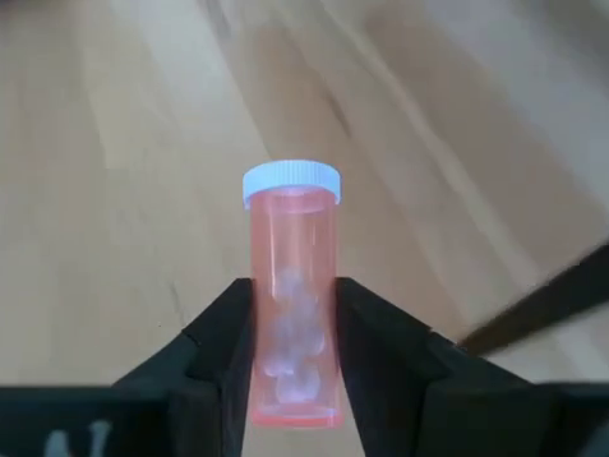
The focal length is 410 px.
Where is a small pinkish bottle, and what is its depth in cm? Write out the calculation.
Position in the image: (293, 185)
Edges: (291, 160), (293, 426)
Apparent size = sqrt((293 - 291)**2 + (426 - 160)**2) = 266 px
Actual size ~ 6.5 cm
Depth = focal length * actual size / apparent size = 410 * 6.5 / 266 = 10.0 cm
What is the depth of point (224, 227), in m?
0.216
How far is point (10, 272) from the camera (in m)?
0.221
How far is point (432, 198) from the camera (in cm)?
20.8
